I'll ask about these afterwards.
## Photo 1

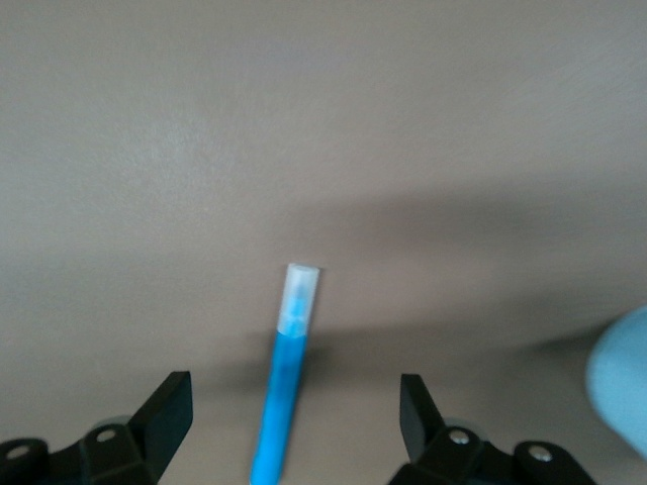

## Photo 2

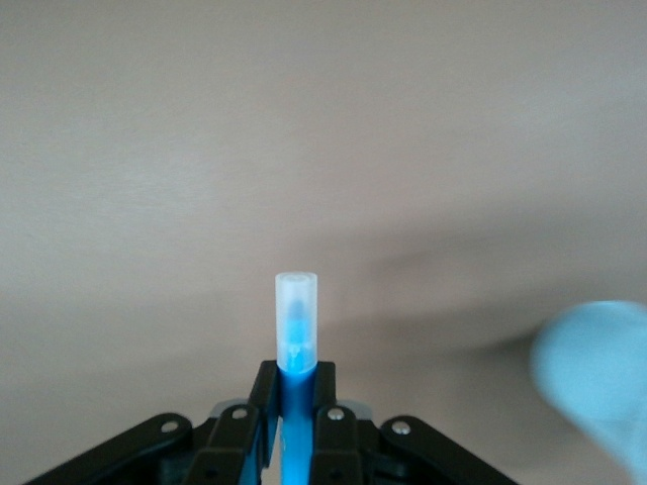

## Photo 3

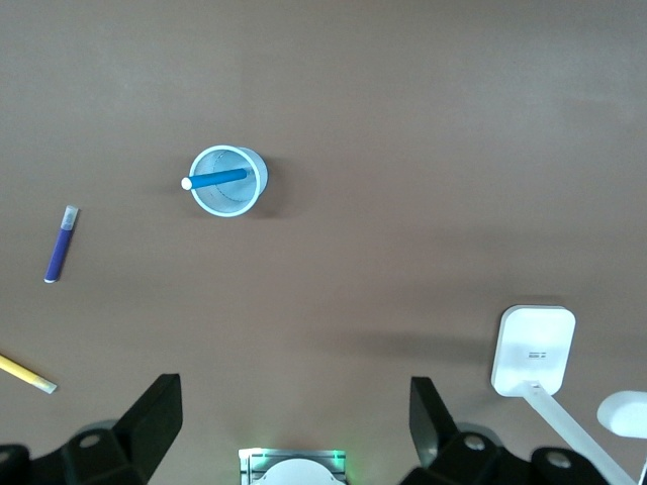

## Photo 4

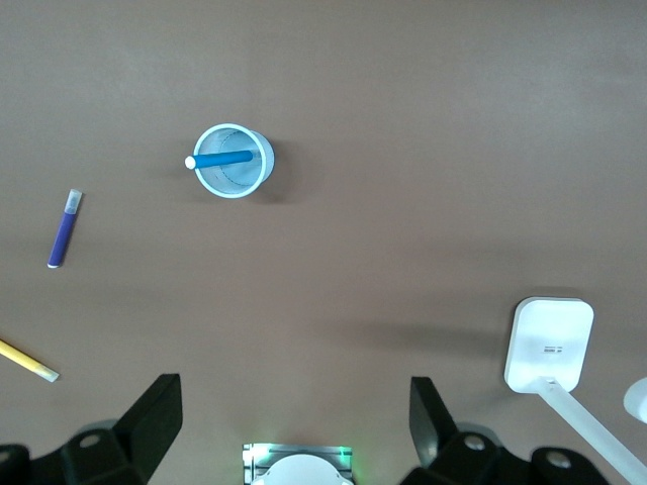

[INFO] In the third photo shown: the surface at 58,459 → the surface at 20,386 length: 0.760 meters
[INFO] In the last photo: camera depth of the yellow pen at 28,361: 0.652 meters
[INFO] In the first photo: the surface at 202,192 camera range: 0.203 meters
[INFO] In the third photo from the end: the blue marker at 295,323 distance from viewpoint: 0.149 meters
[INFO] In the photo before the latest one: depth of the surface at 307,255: 0.624 meters
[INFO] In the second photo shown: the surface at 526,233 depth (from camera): 0.251 meters
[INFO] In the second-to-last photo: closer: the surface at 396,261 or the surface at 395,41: the surface at 395,41
